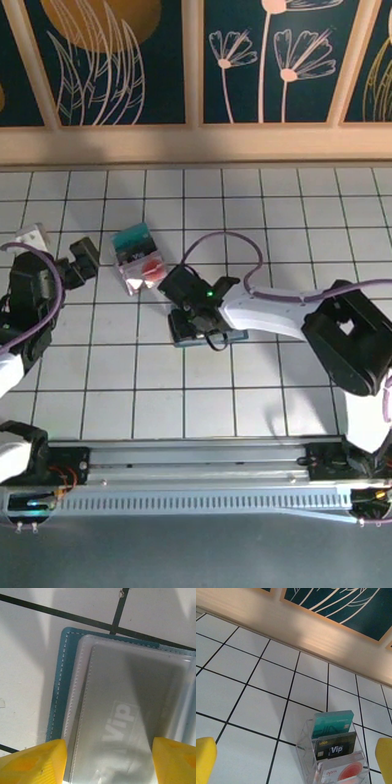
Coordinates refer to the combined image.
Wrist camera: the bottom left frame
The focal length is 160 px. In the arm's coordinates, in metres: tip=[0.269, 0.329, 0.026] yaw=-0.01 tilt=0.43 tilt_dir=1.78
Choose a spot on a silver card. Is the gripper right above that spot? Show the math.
Silver card: at (126, 723)
Going straight down, the gripper lands at: (109, 743)
Offset right in the picture ≈ 0.011 m
Offset up in the picture ≈ 0.013 m
Picture right, in the arm's axes = (cos(yaw), sin(yaw)) = (cos(-0.01), sin(-0.01)) = (1.000, -0.010)
Picture up, in the arm's axes = (-sin(yaw), cos(yaw)) = (0.010, 1.000)
Move = offset right × picture right + offset up × picture up = 0.011 × (1.000, -0.010) + 0.013 × (0.010, 1.000) = (0.011, 0.013) m
New position = tip + move = (0.269, 0.329) + (0.011, 0.013) = (0.280, 0.342) m
Length of the move = √(0.011² + 0.013²) = 0.017 m
Lined up (within 0.02 m)? 0.017 < 0.02, so yes
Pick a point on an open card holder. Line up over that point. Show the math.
Open card holder: at (62, 690)
Going straight down, the gripper lands at: (109, 743)
Offset right in the picture ≈ -0.029 m
Offset up in the picture ≈ 0.034 m
Picture right, in the arm's axes = (cos(yaw), sin(yaw)) = (cos(-0.01), sin(-0.01)) = (1.000, -0.010)
Picture up, in the arm's axes = (-sin(yaw), cos(yaw)) = (0.010, 1.000)
Move = offset right × picture right + offset up × picture up = -0.029 × (1.000, -0.010) + 0.034 × (0.010, 1.000) = (-0.029, 0.034) m
New position = tip + move = (0.269, 0.329) + (-0.029, 0.034) = (0.240, 0.363) m
Length of the move = √((-0.029)² + 0.034²) = 0.045 m
Lined up before the move (within 0.02 m)? 0.045 ≥ 0.02, so no
